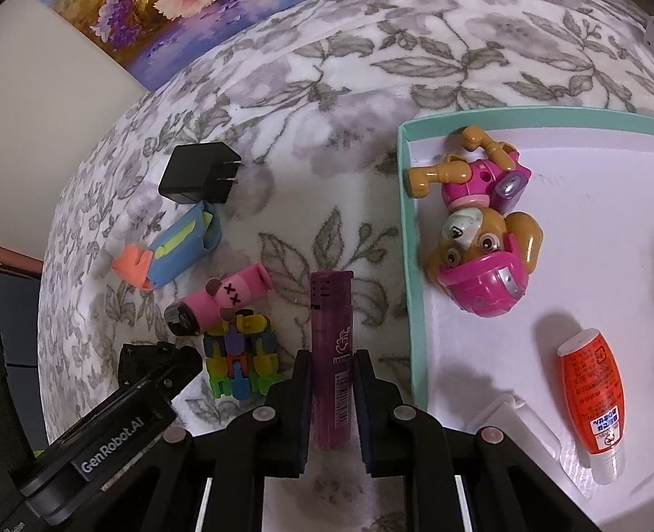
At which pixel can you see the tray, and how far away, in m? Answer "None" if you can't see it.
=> column 410, row 261, 0.104m
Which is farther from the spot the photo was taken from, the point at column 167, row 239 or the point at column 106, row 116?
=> the point at column 106, row 116
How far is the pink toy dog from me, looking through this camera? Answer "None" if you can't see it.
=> 0.088m
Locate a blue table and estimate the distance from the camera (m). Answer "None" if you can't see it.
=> None
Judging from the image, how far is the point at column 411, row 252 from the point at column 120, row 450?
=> 0.138m
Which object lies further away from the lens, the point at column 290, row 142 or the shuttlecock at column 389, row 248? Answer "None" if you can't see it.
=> None
